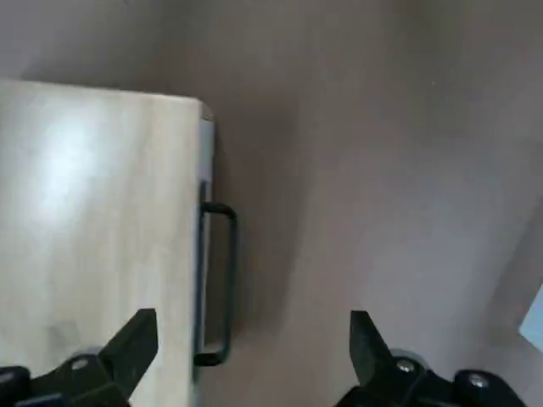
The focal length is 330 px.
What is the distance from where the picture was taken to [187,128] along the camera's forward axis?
0.748 ft

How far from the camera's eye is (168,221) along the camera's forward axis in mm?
239

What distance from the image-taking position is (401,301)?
0.51m

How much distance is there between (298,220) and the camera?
467mm

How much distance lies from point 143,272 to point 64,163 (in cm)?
9.5

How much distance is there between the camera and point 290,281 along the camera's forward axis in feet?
1.59

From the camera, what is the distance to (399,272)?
0.50 metres

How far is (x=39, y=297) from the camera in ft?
0.80

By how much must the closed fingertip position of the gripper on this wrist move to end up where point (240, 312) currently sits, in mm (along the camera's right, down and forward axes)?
(-40, 104, 330)

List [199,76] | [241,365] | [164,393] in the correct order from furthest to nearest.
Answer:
[241,365] > [199,76] > [164,393]

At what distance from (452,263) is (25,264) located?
532 mm

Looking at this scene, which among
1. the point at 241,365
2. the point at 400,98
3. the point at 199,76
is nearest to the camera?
the point at 199,76

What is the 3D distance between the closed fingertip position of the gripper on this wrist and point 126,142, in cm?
15.0

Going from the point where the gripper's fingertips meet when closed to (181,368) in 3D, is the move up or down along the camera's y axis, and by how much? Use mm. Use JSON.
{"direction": "down", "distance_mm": 79}

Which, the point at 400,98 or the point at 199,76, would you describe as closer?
the point at 199,76

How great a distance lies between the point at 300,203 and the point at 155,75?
251 millimetres

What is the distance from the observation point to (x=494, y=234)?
503mm

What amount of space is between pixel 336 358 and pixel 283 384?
3.66 inches

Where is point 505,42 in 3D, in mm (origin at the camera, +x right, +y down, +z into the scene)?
(316, -226, 445)

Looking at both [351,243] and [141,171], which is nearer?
[141,171]

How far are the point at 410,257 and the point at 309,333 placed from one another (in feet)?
0.63

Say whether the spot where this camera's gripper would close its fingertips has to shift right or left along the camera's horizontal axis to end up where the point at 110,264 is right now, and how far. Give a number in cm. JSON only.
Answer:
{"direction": "left", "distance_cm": 11.2}

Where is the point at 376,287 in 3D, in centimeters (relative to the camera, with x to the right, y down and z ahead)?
(15.7, 12.1, 50.0)

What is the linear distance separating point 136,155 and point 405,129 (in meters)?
0.37

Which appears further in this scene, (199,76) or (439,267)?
(439,267)

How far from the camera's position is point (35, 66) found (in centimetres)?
39.3

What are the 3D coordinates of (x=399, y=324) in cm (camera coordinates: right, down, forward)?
(19.9, 18.3, 51.6)
